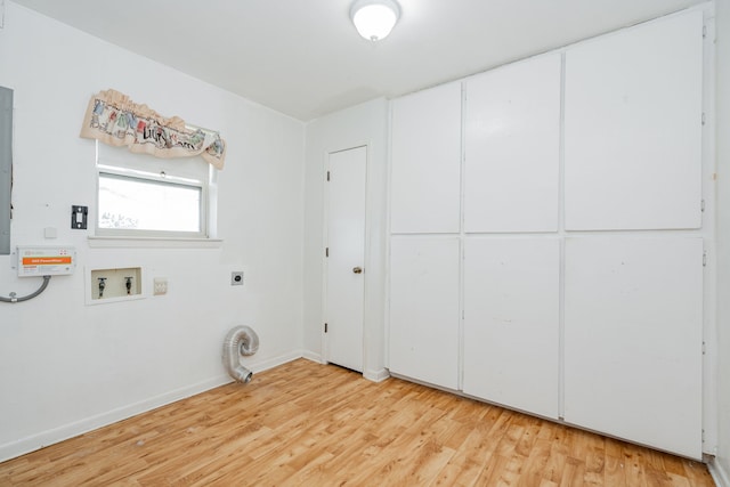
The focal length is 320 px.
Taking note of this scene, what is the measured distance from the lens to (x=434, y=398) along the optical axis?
8.89ft

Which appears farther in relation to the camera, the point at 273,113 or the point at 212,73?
the point at 273,113

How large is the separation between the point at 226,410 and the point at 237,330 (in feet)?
2.17

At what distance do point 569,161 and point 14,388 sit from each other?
374 centimetres

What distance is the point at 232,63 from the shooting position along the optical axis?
2.52m

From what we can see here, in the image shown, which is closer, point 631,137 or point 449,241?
point 631,137

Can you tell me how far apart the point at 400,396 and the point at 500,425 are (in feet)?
2.61

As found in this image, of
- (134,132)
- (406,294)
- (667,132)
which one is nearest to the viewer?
(667,132)

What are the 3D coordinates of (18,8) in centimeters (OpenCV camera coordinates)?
(-204, -139, 191)

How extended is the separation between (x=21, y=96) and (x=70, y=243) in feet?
2.97

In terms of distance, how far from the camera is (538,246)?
7.66 feet

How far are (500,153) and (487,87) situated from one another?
545 mm

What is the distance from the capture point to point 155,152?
2.45 m

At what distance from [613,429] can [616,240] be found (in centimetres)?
120

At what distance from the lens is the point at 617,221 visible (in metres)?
2.06

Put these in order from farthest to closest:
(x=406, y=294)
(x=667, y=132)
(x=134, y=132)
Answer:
(x=406, y=294) → (x=134, y=132) → (x=667, y=132)

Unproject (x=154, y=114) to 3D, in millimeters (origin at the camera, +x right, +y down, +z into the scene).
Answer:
(-1591, -974, 2451)

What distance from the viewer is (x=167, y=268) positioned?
2568 millimetres

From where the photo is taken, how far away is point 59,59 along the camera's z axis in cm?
207

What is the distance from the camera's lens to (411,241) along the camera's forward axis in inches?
116

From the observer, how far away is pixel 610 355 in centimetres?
207

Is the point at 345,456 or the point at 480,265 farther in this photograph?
the point at 480,265

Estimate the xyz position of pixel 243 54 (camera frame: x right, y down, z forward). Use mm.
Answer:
(-897, -1398, 2395)
